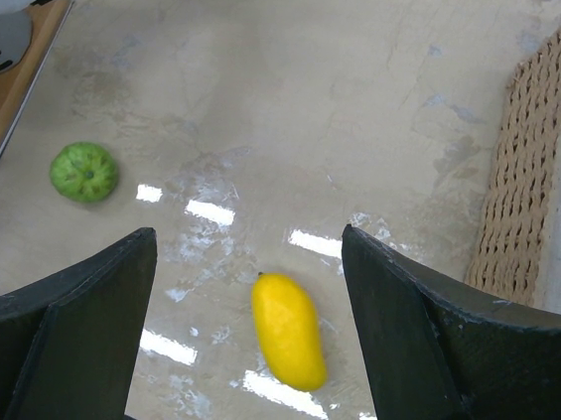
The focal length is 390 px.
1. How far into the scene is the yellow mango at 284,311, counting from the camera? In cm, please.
38.2
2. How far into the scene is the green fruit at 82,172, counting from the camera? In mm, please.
452
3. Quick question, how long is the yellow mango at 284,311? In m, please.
0.113
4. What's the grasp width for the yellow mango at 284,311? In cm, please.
6.0
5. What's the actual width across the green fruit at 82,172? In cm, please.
7.3
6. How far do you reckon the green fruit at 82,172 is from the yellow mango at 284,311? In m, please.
0.276
